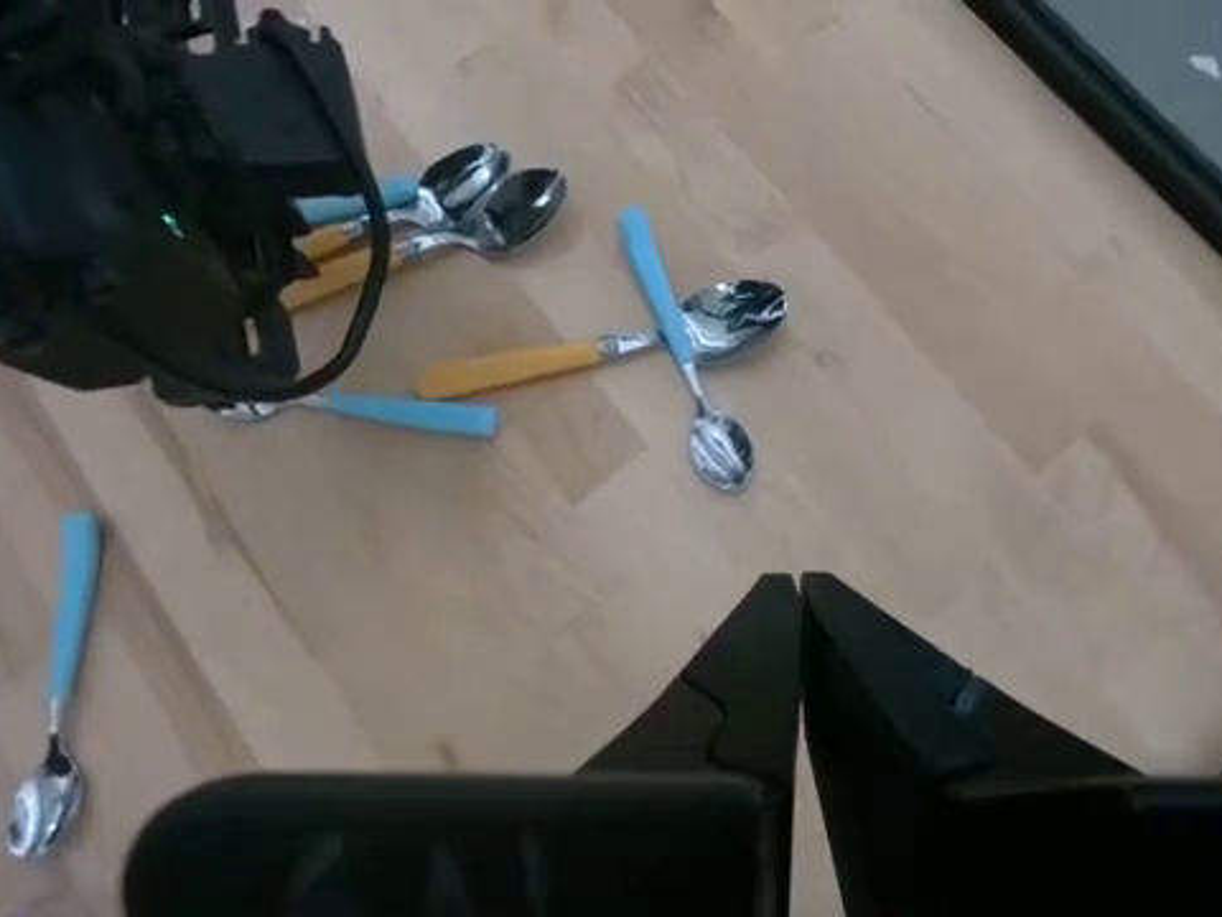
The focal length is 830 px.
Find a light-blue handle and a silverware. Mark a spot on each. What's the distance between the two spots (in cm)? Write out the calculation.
Light-blue handle: pixel (80, 523), depth ≈ 40.1 cm
Silverware: pixel (719, 441), depth ≈ 39.7 cm
Gap across the image ≈ 31.8 cm
Depth gap = 40.1 − 39.7 = 0.4 cm
Distance = √(gap across the image² + depth gap²) = √(31.8² + 0.4²) = 31.8 cm
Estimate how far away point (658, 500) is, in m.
0.405
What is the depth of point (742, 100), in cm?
45.6
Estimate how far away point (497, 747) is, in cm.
38.0
